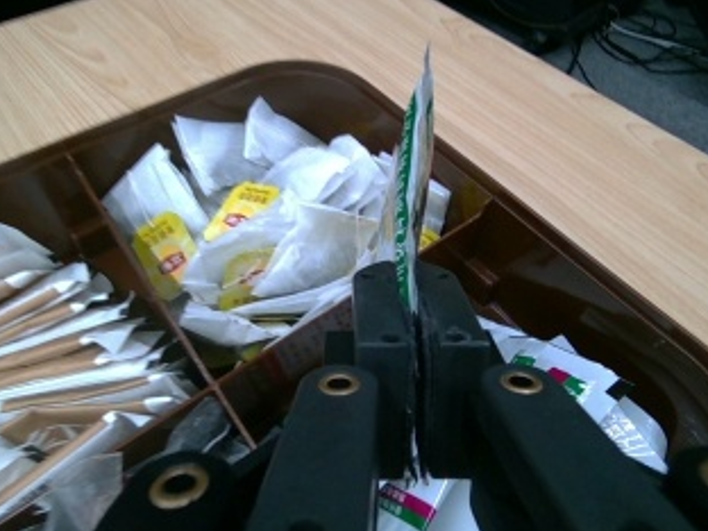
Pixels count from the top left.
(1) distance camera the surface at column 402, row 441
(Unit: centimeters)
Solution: 7.9 centimeters
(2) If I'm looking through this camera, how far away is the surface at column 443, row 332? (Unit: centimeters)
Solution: 8.0 centimeters
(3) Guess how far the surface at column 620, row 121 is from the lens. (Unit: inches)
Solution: 12.4 inches
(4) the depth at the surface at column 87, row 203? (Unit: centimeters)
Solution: 22.1 centimeters
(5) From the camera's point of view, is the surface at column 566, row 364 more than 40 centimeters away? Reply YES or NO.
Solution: NO
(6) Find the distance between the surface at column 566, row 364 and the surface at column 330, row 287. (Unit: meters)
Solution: 0.087 meters
